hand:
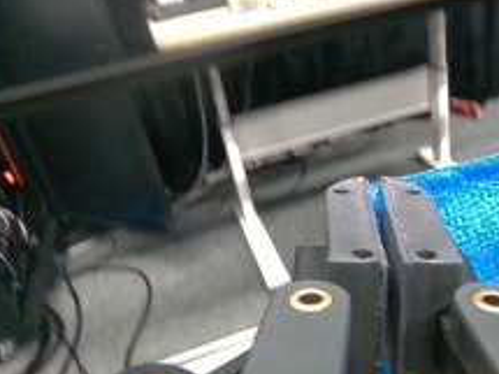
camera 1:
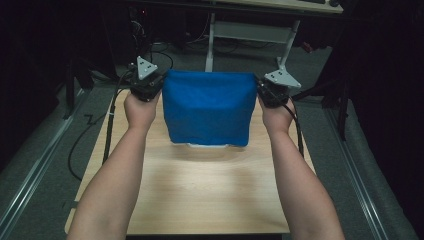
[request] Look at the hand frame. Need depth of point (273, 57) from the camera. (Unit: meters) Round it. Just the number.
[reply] 1.9
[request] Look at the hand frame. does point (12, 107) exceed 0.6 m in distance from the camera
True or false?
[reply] True
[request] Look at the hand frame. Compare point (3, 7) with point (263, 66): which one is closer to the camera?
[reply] point (3, 7)
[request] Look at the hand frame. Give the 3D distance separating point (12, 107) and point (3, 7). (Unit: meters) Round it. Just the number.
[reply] 0.8
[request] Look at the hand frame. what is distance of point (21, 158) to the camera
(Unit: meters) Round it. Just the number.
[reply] 1.8
